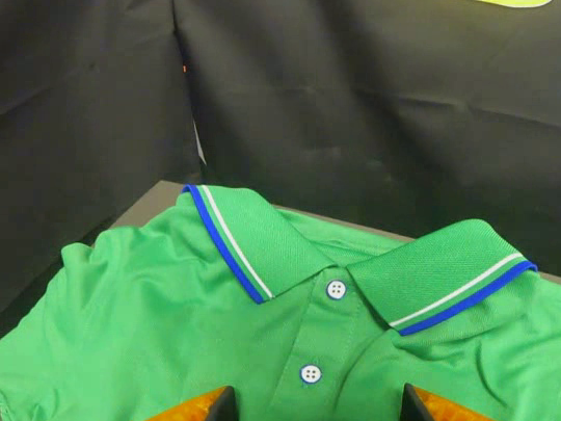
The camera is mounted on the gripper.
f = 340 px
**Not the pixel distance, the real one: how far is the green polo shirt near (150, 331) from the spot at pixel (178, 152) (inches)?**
24.6

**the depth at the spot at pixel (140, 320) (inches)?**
6.5

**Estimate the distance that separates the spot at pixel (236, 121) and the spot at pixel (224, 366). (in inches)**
27.3

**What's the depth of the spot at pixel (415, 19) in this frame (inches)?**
20.2

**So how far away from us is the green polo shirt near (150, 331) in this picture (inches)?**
6.2

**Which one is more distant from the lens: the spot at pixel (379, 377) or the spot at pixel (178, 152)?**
spot at pixel (178, 152)

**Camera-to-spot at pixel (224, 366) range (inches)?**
5.5

